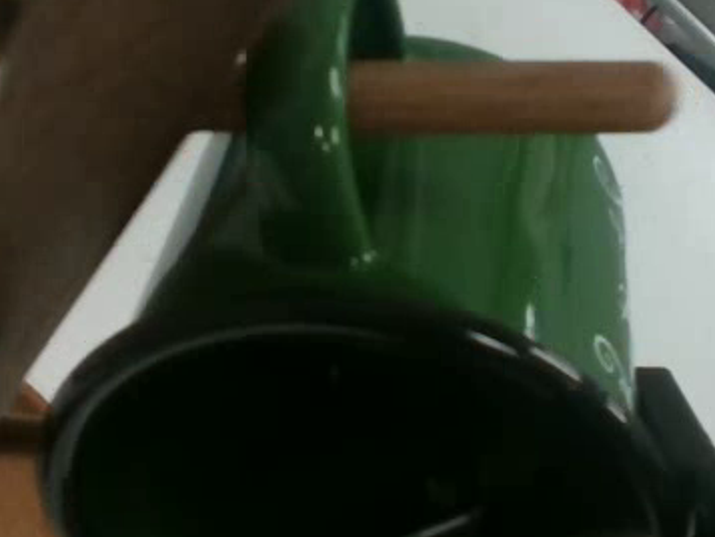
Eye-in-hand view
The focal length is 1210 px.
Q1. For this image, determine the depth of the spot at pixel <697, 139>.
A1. roughly 62.8 cm

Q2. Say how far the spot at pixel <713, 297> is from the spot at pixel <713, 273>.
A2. roughly 1.4 cm

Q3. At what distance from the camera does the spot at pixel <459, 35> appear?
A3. roughly 58.4 cm

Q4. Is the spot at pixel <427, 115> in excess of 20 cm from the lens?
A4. no

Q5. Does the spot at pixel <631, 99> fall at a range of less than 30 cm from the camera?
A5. yes

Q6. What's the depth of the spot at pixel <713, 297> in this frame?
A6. roughly 57.9 cm

